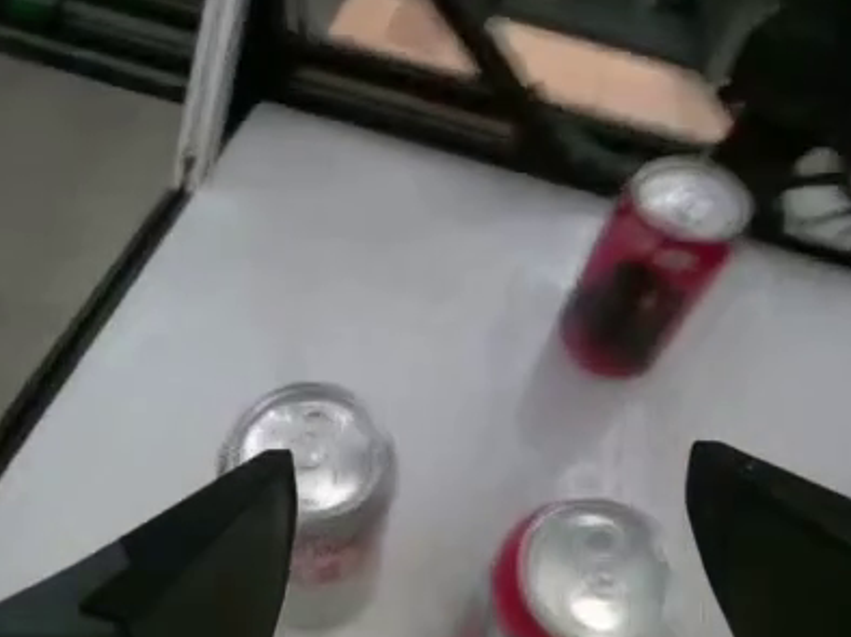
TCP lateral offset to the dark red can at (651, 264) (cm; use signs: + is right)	10.0
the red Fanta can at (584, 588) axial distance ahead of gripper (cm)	9.6
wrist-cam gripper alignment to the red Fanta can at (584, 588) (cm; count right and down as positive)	(4.3, 9.3)
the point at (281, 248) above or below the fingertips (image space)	above
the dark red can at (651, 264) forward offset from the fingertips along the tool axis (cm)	24.0
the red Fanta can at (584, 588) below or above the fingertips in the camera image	below
